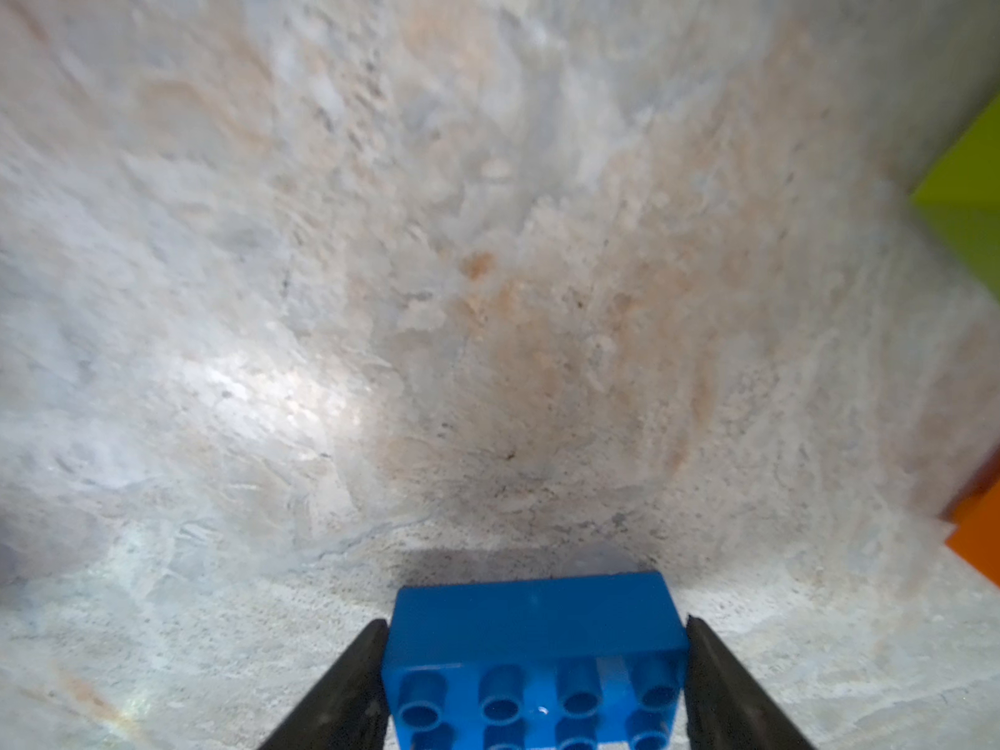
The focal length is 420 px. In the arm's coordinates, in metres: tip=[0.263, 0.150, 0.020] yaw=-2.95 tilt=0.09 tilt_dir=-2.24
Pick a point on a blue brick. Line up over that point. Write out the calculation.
Blue brick: at (524, 665)
Spot straight below the gripper: (532, 636)
Offset right in the image ≈ -0.003 m
Offset up in the image ≈ 0.006 m (measured in the arm's xy plane; from this camera angle, the point appears below the landing spot)
Image right, in the arm's axes = (cos(yaw), sin(yaw)) = (cos(-2.95), sin(-2.95)) = (-0.982, -0.190)
Image up, in the arm's axes = (-sin(yaw), cos(yaw)) = (0.190, -0.982)
Move = offset right · image right + offset up · image up = -0.003 · (-0.982, -0.190) + 0.006 · (0.190, -0.982) = (0.004, -0.005) m
Target = tip + move = (0.263, 0.150) + (0.004, -0.005) = (0.267, 0.145) m
Length of the move = √(0.004² + (-0.005)²) = 0.006 m
Lined up before the move (within 0.02 m)? 0.006 < 0.02, so yes
